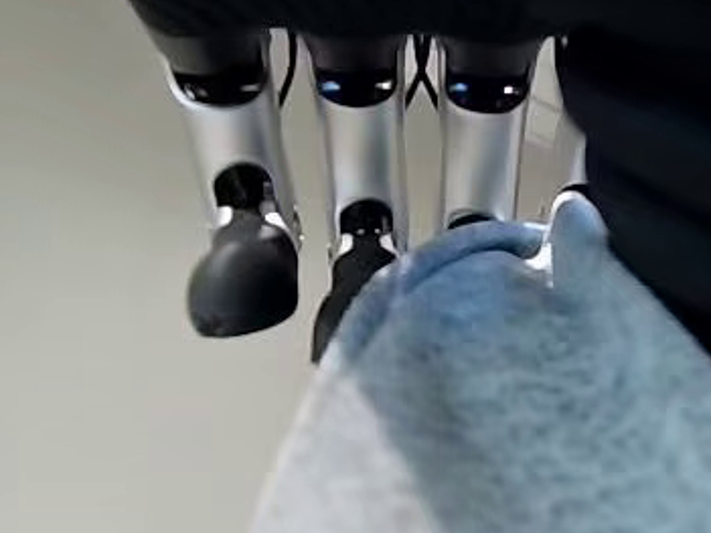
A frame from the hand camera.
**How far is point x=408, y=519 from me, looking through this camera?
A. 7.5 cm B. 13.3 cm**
A

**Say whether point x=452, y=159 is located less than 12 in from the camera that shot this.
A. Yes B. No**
A

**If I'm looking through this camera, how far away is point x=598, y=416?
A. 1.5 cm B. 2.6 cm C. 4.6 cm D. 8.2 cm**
D

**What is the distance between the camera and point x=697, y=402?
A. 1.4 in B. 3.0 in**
B

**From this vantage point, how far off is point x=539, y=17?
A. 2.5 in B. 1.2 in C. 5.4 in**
A

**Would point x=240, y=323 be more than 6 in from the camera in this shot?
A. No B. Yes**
A

